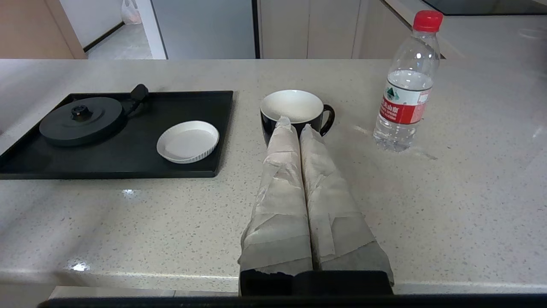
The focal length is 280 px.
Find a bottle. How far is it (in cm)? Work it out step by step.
Location: (415, 64)
Edges: (388, 73), (431, 86)
Span in the image = sqrt((431 - 388)**2 + (86 - 73)**2) = 45 px
Actual span ~ 5.7 cm
Distance from the camera = focal length * actual span / span in the image = 280 * 5.7 / 45 = 35.5 cm
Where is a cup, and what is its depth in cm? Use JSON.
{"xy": [295, 104], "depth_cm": 42.2}
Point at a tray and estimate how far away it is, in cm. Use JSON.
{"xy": [122, 157], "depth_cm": 44.9}
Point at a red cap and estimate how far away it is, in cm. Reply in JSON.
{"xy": [428, 18], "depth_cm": 32.5}
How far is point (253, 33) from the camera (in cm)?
179.9
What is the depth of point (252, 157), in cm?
44.6
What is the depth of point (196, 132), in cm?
48.4
